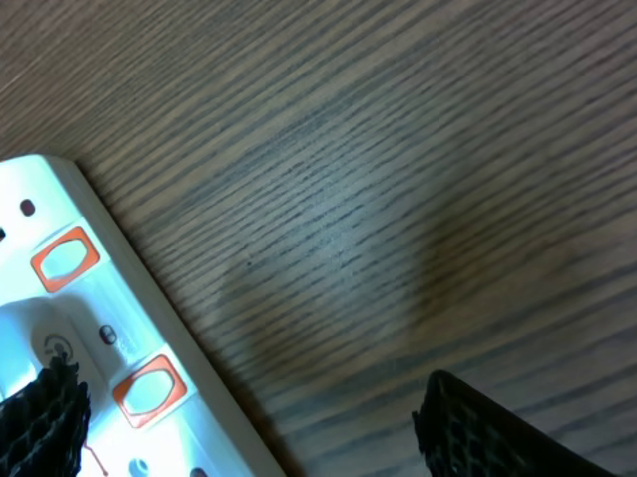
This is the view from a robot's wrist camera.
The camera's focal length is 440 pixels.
For the next grasp on the white adapter at pixel (50,289), shift left or shift right? Left.
Is the gripper going to be short of the white adapter at pixel (50,289) even after moving 10 cm in the direction it points? Return a boolean. False
